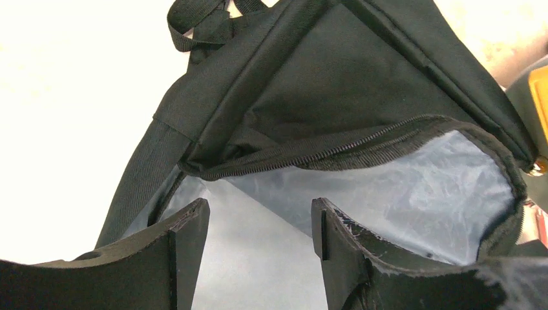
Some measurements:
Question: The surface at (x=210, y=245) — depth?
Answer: 9.9 inches.

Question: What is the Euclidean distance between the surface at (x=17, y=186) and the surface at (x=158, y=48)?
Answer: 6.7 inches.

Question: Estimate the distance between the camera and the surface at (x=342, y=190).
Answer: 8.8 inches.

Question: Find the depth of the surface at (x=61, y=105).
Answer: 9.4 inches.

